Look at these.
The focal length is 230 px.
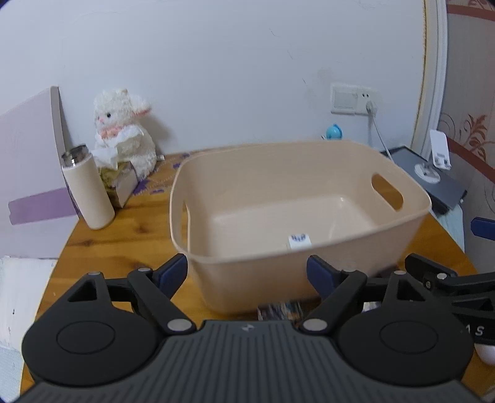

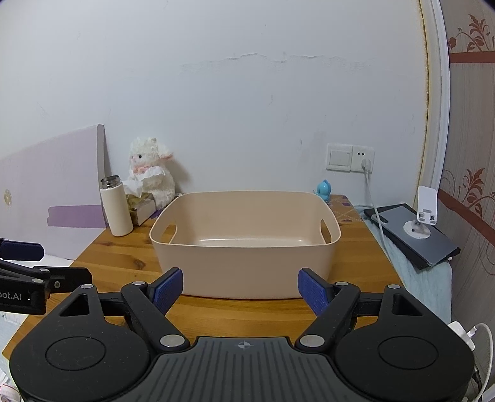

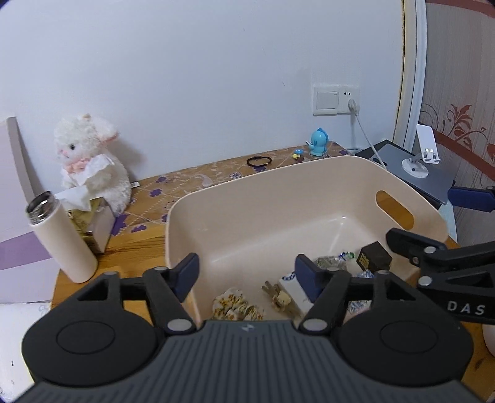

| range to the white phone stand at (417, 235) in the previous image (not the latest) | 578 mm |
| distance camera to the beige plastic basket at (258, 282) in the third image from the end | 195 mm |
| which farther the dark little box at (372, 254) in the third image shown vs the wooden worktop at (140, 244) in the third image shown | The wooden worktop |
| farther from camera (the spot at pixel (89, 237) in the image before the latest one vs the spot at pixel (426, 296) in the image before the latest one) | The spot at pixel (89, 237) in the image before the latest one |
